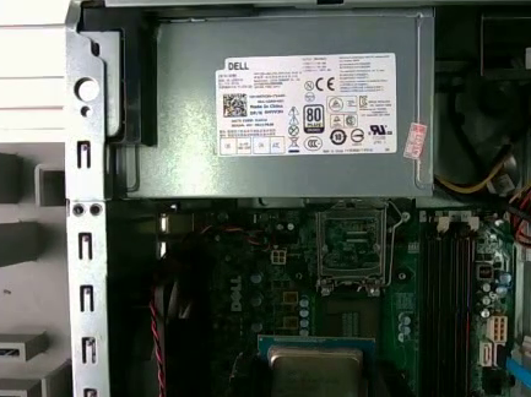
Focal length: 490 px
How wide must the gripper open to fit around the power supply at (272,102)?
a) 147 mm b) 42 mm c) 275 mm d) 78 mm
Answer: d)
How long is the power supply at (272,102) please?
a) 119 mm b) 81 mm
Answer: a)
